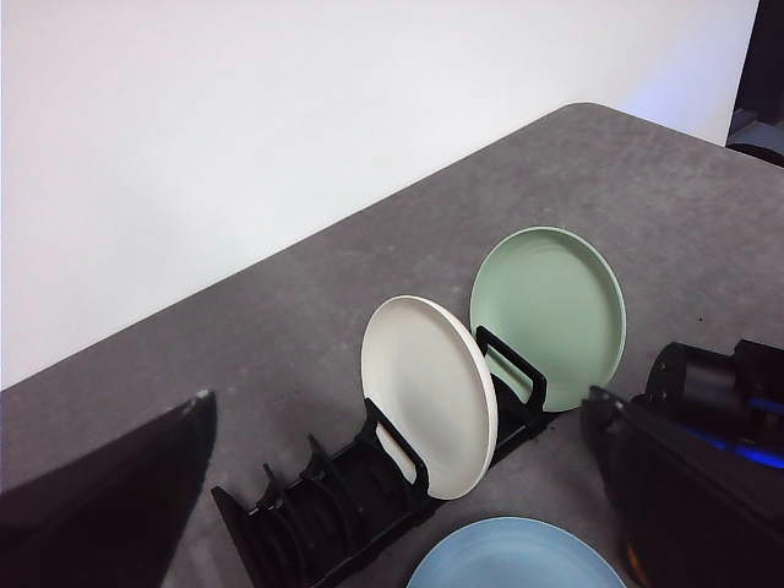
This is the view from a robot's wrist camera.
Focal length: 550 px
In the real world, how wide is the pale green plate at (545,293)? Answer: 18.8 cm
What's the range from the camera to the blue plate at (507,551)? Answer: 52.6 cm
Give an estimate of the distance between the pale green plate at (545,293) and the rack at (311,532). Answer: 35.4 cm
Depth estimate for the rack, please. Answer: 55.6 cm
